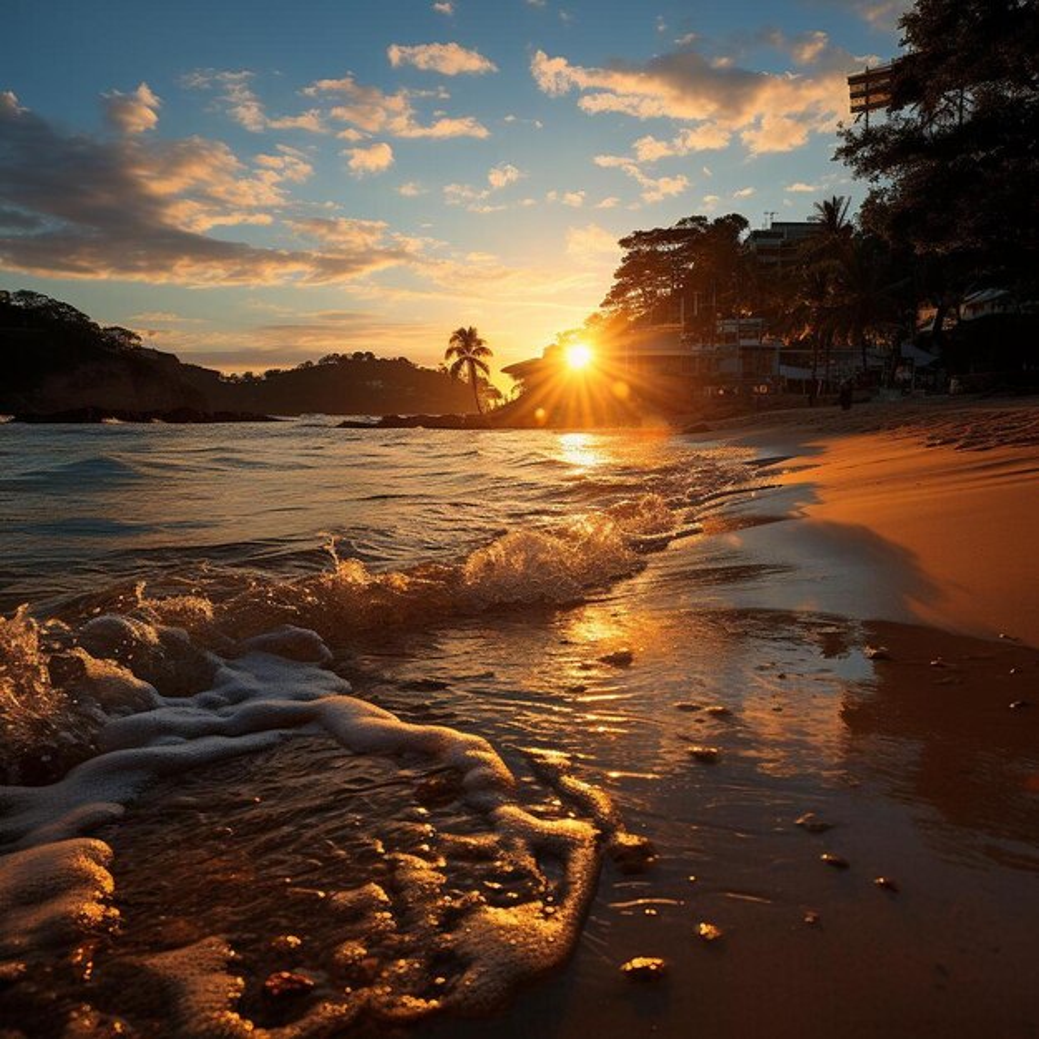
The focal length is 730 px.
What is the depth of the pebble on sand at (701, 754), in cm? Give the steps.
Opposite edges: (687, 752), (720, 757)
Actual size ≈ 11.5 cm
Size in the image = √((720 - 687)² + (757 - 752)²) = 33 px
Distance from the camera = focal length × actual size / size in the image = 730 × 11.5 / 33 = 254.4 cm
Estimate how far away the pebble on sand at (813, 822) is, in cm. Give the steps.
Opposite edges: (799, 816), (827, 831)
Actual size ≈ 9.0 cm
Size in the image = √((827 - 799)² + (831 - 816)²) = 32 px
Distance from the camera = focal length × actual size / size in the image = 730 × 9.0 / 32 = 205.3 cm
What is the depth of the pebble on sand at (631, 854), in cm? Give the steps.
Opposite edges: (607, 851), (655, 851)
Actual size ≈ 12.9 cm
Size in the image = 655 - 607 = 48 px
Distance from the camera = focal length × actual size / size in the image = 730 × 12.9 / 48 = 196.2 cm
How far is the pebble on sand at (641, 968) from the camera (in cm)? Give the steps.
Opposite edges: (620, 968), (667, 968)
Actual size ≈ 9.8 cm
Size in the image = 667 - 620 = 47 px
Distance from the camera = focal length × actual size / size in the image = 730 × 9.8 / 47 = 152.2 cm
